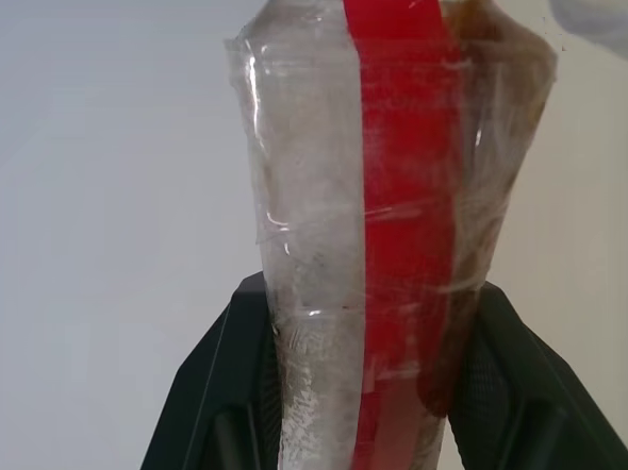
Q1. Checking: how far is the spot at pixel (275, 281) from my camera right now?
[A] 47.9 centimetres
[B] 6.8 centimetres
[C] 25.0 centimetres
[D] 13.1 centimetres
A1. B

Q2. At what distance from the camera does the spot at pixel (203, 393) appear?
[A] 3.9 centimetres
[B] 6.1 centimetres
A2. B

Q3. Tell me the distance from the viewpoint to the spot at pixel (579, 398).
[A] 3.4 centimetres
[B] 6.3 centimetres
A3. B

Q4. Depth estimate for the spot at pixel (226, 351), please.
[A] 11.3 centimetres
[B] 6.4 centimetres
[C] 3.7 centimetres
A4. B

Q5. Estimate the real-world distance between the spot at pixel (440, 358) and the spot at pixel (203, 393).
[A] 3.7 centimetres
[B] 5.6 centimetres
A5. A

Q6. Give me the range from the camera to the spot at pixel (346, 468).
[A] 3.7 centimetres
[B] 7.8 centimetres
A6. B

